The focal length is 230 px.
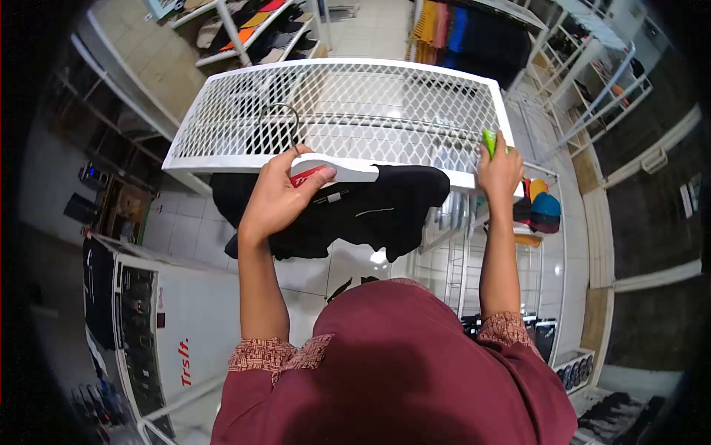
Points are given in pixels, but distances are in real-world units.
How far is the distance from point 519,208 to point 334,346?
102.7cm

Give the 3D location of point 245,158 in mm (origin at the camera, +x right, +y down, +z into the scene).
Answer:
(-276, -140, 446)

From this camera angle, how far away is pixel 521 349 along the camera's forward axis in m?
0.229

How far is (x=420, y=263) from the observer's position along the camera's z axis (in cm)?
144.4

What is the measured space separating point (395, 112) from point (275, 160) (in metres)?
0.698

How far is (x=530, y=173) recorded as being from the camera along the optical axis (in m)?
1.552

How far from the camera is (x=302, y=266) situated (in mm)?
1393

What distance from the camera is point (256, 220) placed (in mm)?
248

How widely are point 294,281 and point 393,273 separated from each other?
2.120 ft

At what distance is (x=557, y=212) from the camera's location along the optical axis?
84.4cm

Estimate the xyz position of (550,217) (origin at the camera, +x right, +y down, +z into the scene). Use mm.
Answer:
(893, -16, 857)

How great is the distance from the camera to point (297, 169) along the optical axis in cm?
27.7

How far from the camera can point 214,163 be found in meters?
0.423

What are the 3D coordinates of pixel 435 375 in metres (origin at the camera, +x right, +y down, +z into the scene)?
(0.070, 0.161, 0.190)

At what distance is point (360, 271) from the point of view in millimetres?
1400

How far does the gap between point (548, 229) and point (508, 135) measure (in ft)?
2.311
